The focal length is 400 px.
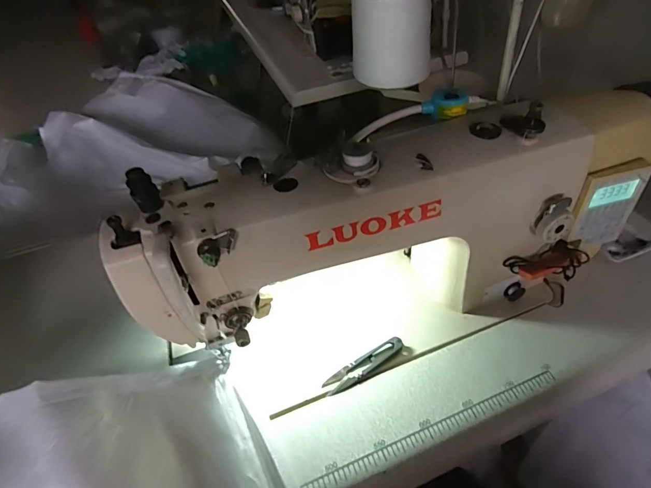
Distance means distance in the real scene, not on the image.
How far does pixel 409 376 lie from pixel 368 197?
22.1 centimetres

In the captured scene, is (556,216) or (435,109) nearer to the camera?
(556,216)

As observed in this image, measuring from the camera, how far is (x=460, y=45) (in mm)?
1130

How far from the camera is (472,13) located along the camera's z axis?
107.2cm

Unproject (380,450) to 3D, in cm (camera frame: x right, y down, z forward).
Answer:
(5.6, 20.4, 39.0)

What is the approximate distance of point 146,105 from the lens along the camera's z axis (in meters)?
1.24

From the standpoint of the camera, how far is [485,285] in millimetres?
465

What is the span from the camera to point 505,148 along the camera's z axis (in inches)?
14.22

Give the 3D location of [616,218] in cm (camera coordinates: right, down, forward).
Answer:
(34.2, -3.0, 43.7)

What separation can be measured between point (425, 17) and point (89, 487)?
2.588 ft

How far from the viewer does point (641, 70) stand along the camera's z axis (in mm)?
777

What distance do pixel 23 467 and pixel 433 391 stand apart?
1.221 feet

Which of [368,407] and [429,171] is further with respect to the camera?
[368,407]

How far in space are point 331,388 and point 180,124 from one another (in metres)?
1.01

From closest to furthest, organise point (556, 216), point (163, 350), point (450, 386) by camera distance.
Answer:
point (556, 216), point (450, 386), point (163, 350)

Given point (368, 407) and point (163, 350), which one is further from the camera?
point (163, 350)

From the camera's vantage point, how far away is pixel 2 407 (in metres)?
0.38

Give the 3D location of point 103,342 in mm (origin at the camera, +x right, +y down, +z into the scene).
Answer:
(-276, 124, 531)

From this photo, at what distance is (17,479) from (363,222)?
0.35m

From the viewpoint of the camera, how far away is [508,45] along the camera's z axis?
654 mm

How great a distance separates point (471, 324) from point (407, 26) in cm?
53.9

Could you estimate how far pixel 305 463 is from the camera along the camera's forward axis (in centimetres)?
39.0

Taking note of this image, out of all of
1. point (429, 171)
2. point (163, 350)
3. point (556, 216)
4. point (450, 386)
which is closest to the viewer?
point (429, 171)
